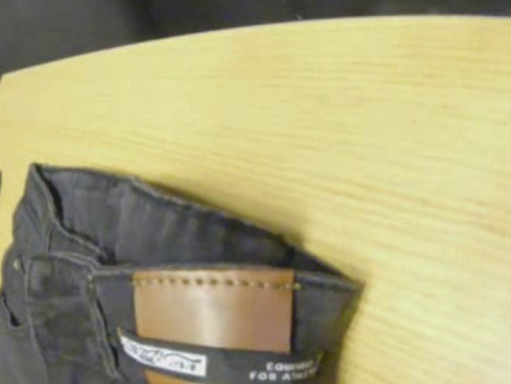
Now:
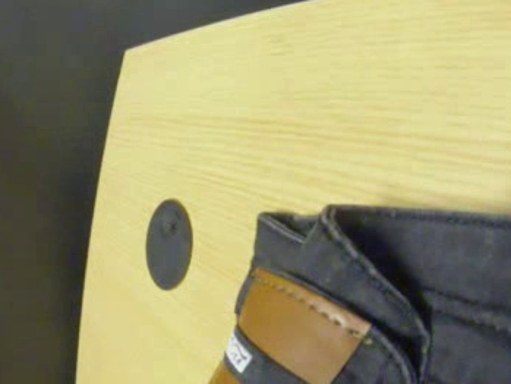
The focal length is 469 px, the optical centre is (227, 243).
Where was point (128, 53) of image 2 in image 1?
[4, 76]
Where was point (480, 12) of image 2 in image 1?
[105, 67]
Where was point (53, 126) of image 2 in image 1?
out of view
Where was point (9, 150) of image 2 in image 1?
out of view
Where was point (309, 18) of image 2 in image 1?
[64, 67]
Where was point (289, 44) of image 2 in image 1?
[54, 81]
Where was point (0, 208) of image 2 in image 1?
out of view
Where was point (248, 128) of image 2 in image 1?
[31, 127]
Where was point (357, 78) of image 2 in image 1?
[65, 101]
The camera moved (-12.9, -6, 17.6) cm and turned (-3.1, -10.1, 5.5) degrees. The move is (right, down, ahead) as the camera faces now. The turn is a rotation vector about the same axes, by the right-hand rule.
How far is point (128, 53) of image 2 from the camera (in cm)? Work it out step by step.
Match in image 1: (4, 76)
Lens distortion: too large to triangulate
Depth by eye ≈ 37.7 cm
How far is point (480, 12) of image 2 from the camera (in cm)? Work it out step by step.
Match in image 1: (105, 67)
Lens distortion: too large to triangulate
Depth by eye ≈ 12.2 cm
